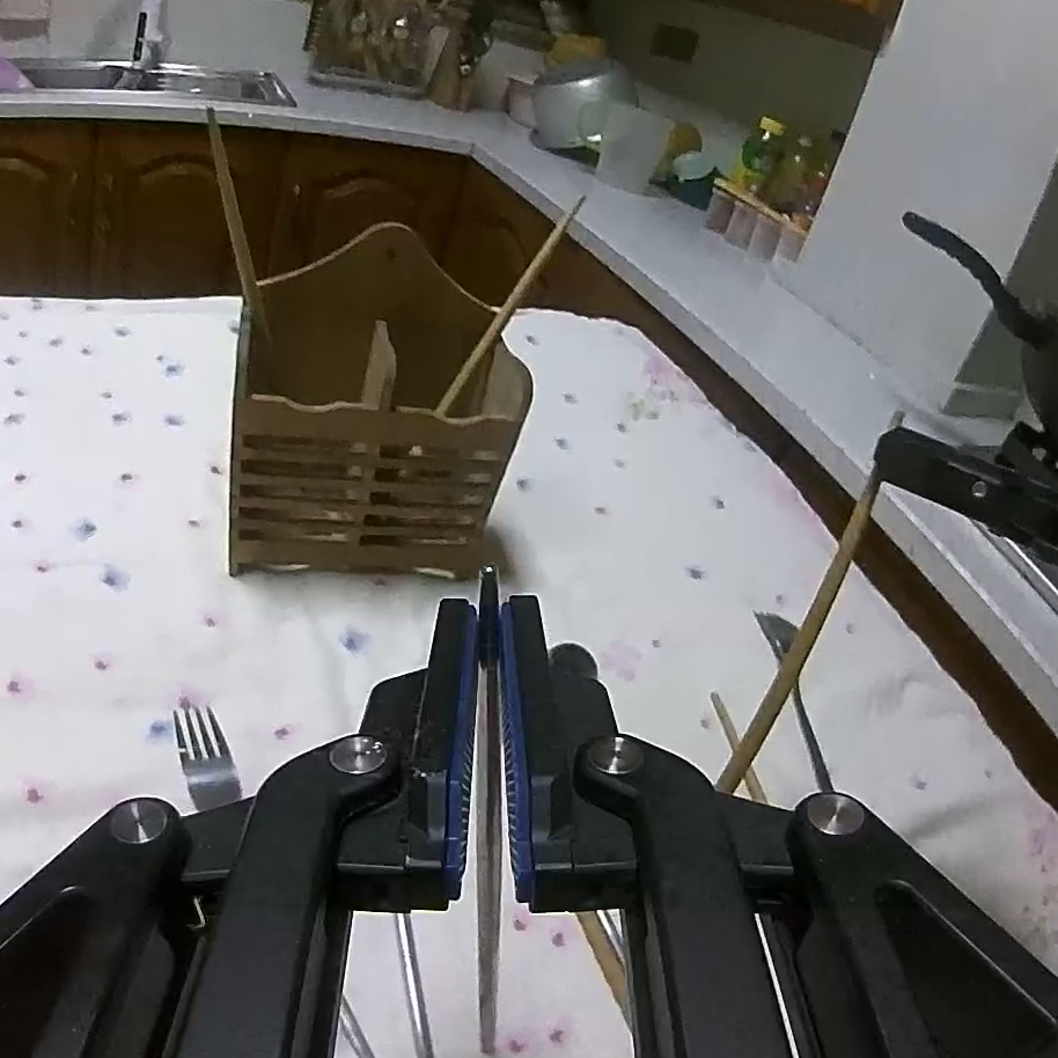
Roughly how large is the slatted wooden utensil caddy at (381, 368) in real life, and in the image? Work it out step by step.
True size ≈ 19.2 cm
Edge pixels: (379, 571), (383, 225)
Apparent size = √((383 - 379)² + (571 - 225)²) = 346 px
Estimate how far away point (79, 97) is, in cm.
102.3
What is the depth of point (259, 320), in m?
0.353
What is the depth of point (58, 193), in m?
1.079
